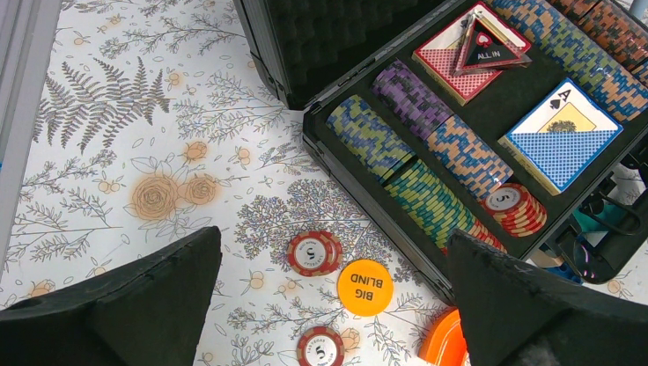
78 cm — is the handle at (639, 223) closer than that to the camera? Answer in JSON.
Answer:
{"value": true}
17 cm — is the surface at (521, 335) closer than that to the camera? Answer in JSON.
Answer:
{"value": true}
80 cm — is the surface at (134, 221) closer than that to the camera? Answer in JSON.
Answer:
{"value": true}
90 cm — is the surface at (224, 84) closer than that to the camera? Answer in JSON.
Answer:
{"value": true}
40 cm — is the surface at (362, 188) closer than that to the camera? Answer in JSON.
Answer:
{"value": true}
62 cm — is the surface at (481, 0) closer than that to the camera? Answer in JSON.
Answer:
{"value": true}
